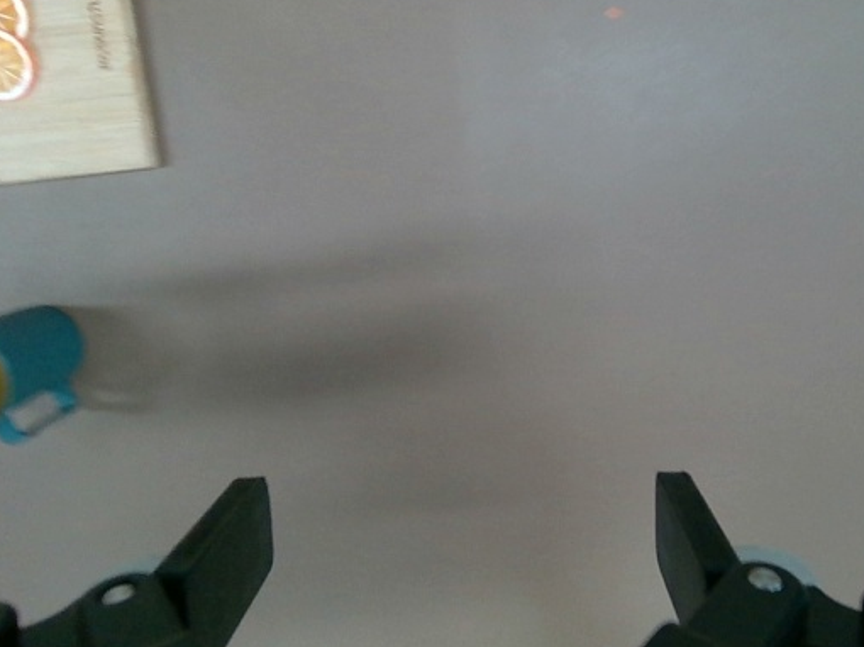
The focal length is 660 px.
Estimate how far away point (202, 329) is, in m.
0.599
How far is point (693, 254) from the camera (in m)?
0.582
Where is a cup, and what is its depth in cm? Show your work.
Pixel: (19, 356)
Endpoints: (22, 310), (22, 441)
Size in the image = 441 - 310 = 131 px
Physical size ≈ 10.9 cm
Distance from the camera = focal length * physical size / size in the image = 660 * 10.9 / 131 = 54.9 cm
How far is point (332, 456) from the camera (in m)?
0.614
